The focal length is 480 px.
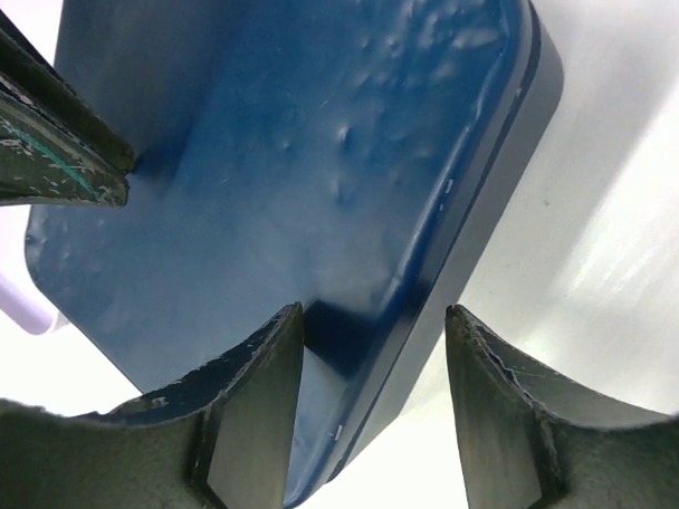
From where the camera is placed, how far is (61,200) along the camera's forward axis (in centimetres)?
17.4

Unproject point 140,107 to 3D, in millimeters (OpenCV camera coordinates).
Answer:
(-74, -55, 189)

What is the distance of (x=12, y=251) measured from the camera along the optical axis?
0.36 metres

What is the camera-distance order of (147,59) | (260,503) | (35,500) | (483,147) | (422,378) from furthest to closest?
(422,378), (147,59), (483,147), (260,503), (35,500)

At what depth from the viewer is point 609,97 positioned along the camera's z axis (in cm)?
15.6

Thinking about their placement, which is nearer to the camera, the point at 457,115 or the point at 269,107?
the point at 457,115

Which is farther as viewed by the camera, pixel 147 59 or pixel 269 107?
pixel 147 59

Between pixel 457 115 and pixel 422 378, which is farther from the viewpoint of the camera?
pixel 422 378

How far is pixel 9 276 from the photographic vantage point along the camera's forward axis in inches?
14.48

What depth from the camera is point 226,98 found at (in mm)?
164

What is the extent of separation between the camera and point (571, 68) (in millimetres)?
162

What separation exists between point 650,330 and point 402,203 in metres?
0.10

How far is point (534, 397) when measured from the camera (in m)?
0.07

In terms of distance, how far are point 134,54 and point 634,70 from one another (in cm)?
17.8

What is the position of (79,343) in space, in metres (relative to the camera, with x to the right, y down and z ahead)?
(-0.172, 0.059, 0.335)

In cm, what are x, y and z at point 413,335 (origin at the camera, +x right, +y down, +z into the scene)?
(2.3, 2.5, 14.9)

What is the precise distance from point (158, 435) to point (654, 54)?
176 millimetres

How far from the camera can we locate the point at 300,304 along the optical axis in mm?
150

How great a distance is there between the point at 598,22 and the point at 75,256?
0.23 m

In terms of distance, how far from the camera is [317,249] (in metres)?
0.15

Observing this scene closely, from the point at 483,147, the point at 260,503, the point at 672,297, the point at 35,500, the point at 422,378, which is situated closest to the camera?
the point at 35,500

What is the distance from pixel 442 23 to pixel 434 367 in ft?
0.45

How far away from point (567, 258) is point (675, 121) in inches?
2.21
